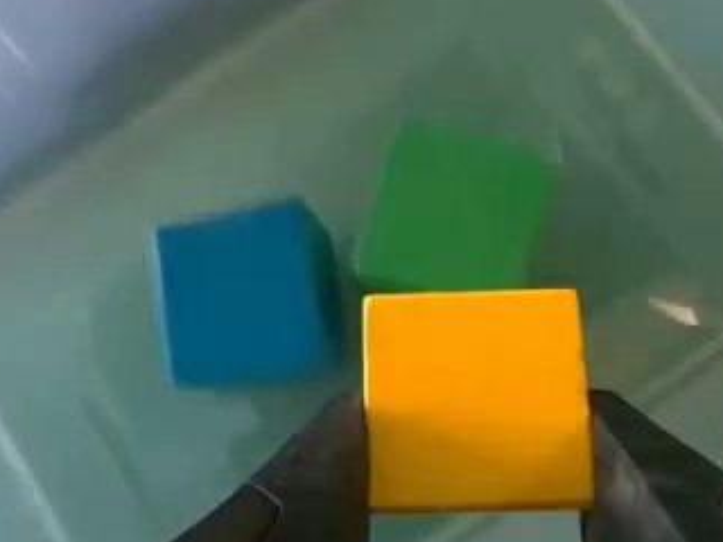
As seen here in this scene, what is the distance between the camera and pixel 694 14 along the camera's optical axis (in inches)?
6.48

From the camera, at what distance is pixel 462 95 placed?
168 millimetres

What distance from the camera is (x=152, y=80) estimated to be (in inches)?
7.00

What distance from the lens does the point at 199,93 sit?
0.178 metres

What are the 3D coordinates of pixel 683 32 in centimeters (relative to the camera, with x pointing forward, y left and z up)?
(16.4, -7.3, 5.4)

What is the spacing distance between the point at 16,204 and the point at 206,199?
0.153 ft

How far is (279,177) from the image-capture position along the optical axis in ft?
0.561

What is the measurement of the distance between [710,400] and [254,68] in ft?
0.416

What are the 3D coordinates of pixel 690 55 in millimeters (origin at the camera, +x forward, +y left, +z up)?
(163, -74, 49)

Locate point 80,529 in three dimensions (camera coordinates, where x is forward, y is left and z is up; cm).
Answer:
(16.2, 6.2, -5.7)

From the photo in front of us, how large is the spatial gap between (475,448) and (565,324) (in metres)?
0.020

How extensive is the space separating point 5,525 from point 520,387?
0.131m

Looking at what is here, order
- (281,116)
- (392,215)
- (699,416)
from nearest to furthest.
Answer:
1. (392,215)
2. (699,416)
3. (281,116)

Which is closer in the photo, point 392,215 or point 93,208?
point 392,215

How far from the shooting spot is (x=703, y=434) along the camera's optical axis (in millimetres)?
148

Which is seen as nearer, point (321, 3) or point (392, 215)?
point (392, 215)

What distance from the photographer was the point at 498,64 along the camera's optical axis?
0.552 feet

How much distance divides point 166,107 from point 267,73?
0.026 m

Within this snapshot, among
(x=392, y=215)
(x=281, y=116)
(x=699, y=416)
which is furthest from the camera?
(x=281, y=116)

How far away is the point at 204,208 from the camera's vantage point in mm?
172

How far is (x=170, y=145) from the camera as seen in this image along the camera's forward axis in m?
0.176

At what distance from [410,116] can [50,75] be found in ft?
0.277

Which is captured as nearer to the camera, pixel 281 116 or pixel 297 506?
pixel 297 506
